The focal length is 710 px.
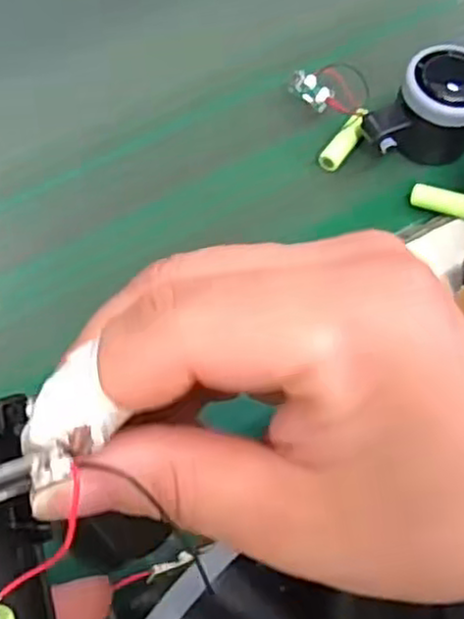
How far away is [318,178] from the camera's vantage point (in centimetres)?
47.4

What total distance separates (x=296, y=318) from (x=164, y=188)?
14.93 inches

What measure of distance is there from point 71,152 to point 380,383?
0.40 meters

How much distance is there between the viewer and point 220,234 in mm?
470

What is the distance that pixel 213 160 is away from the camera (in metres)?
0.48

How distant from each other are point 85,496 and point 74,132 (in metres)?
0.39

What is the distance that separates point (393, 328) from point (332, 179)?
374 mm

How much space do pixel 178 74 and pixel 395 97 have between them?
150 millimetres

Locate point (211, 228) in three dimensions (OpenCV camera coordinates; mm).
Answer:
(-14, -54, 472)

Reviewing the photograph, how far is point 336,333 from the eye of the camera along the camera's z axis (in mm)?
114

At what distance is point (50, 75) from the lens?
1.586ft

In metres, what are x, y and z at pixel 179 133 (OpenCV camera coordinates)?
(-0.036, -0.119, 0.486)

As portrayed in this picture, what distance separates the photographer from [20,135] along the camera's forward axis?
1.551 ft

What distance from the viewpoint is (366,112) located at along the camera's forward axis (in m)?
0.47

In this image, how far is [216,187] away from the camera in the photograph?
478 mm

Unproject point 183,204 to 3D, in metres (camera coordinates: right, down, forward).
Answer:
(-0.032, -0.070, 0.477)

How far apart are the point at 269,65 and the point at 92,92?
0.13 meters

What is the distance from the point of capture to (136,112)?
19.20 inches
